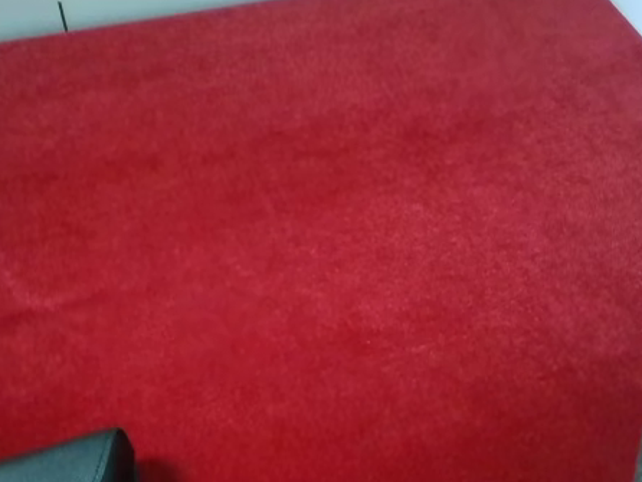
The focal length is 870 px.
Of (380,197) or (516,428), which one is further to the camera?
(380,197)

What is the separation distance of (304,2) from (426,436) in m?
0.374

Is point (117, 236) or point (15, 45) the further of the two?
point (15, 45)

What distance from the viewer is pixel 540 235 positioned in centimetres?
51.1

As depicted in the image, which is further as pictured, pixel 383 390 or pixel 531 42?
pixel 531 42

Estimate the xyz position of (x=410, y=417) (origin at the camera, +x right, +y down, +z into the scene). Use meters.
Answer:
(0.044, 0.086, 0.427)

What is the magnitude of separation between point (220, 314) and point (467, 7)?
1.082ft

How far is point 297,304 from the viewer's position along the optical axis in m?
0.473

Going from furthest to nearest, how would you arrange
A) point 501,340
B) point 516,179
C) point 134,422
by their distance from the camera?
point 516,179
point 501,340
point 134,422

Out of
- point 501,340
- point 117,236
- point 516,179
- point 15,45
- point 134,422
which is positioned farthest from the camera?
point 15,45

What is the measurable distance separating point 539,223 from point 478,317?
81 mm

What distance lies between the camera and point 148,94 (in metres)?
0.592

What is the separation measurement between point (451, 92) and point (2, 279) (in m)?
0.312

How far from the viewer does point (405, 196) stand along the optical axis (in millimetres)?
530

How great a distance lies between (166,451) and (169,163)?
20.2cm

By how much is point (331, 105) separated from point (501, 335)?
0.206 meters

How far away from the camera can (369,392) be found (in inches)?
17.20

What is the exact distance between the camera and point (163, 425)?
42.2cm

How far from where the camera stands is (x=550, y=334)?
0.463 m

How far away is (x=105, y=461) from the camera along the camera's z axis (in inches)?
14.36

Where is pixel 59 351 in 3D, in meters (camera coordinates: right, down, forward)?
(-0.136, 0.058, 0.449)

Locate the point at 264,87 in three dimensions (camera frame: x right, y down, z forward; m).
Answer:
(-0.039, -0.105, 0.599)

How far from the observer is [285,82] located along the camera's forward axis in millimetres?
602
